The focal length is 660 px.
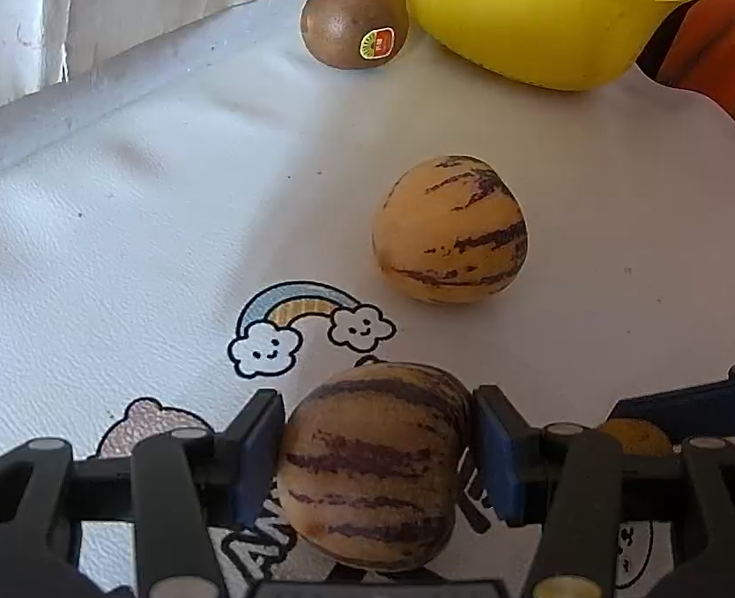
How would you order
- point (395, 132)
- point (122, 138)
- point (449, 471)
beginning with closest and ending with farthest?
point (449, 471), point (122, 138), point (395, 132)

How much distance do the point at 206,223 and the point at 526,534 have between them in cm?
15.5

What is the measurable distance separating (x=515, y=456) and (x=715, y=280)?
239 millimetres

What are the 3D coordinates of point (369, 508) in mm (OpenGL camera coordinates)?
(0, -43, -128)

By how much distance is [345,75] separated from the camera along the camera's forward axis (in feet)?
1.130

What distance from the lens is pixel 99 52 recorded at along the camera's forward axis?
231mm

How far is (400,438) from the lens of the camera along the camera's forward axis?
0.131 meters

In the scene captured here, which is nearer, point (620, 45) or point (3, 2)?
point (3, 2)

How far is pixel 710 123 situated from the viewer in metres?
0.450

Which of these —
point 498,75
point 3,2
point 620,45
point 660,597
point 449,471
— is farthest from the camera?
point 498,75

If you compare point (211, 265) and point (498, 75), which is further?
point (498, 75)

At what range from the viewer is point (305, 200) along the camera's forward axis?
10.28 inches

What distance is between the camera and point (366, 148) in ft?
0.983

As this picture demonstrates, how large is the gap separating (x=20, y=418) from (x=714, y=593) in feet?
0.553

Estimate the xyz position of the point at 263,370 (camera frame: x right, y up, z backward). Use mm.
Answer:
(-32, -22, -198)

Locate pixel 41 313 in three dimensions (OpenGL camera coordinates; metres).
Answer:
(-0.102, -0.006, -0.188)

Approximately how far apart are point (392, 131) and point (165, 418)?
0.194 m

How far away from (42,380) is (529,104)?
316 millimetres

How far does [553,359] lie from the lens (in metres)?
0.232

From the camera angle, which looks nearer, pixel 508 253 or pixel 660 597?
pixel 660 597

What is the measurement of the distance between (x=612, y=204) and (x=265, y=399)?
24.5 cm

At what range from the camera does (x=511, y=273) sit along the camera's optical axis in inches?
8.67

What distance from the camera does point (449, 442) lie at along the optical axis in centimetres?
13.4
